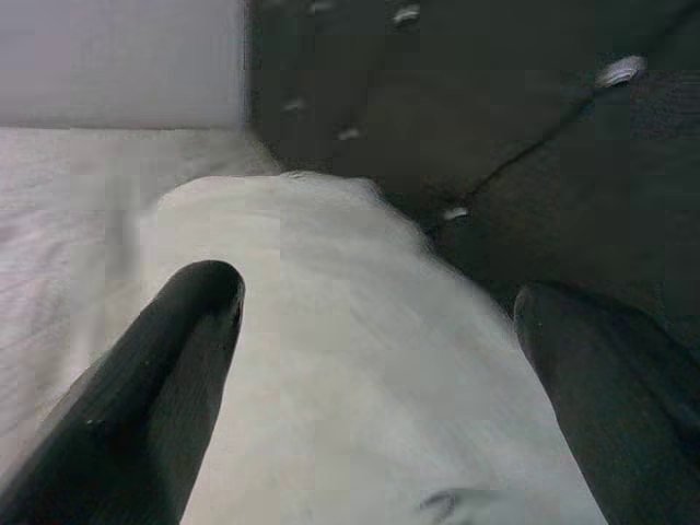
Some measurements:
From the look of it, point <555, 161> is 37 cm from the camera.
In the real scene, point <629, 351> and point <153, 362> are separated by 7 cm, point to point.
Point <568, 321> has a depth from the camera of 8 cm.
The direct distance between point <555, 161> and point <568, 321> works out to 32 cm.
